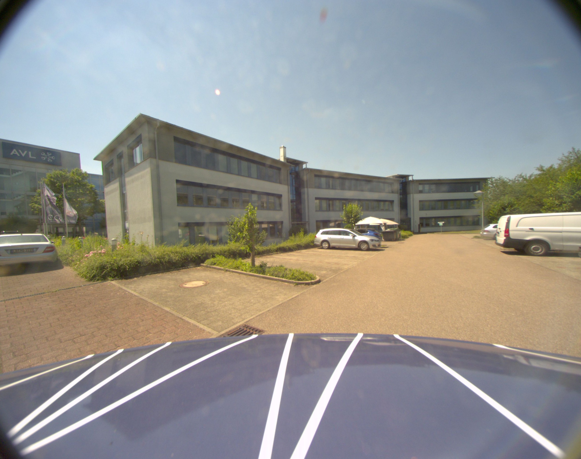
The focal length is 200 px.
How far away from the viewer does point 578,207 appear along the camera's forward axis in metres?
9.66

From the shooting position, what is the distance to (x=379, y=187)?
34833mm

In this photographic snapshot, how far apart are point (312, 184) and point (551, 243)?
22273 mm

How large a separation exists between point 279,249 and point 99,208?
32.8 metres

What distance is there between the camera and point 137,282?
637 cm

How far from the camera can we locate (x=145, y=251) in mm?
7527

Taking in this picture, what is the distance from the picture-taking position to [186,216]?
1566cm

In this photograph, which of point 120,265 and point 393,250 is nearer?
point 120,265

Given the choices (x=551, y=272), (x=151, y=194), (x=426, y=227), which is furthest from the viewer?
(x=426, y=227)

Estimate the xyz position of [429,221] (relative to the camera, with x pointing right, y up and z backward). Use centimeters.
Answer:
(2604, 183, -3855)

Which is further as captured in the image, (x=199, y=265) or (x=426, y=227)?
(x=426, y=227)

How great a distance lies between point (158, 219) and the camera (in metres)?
14.1

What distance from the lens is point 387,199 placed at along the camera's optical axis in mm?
35617

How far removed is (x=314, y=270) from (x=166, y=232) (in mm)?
11850

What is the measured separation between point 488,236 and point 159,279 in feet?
79.9

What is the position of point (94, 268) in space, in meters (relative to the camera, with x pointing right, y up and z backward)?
(-5.83, -1.09, -6.04)

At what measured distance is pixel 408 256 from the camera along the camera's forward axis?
10944mm

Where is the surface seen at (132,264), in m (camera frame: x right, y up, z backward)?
(-5.15, -1.05, -6.59)

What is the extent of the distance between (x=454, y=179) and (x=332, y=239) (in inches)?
1474

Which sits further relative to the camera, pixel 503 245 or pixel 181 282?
pixel 503 245

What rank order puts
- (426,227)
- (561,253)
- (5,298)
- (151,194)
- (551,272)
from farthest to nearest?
1. (426,227)
2. (151,194)
3. (561,253)
4. (551,272)
5. (5,298)

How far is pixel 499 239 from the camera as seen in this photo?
1030cm

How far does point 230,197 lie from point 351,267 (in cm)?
1402
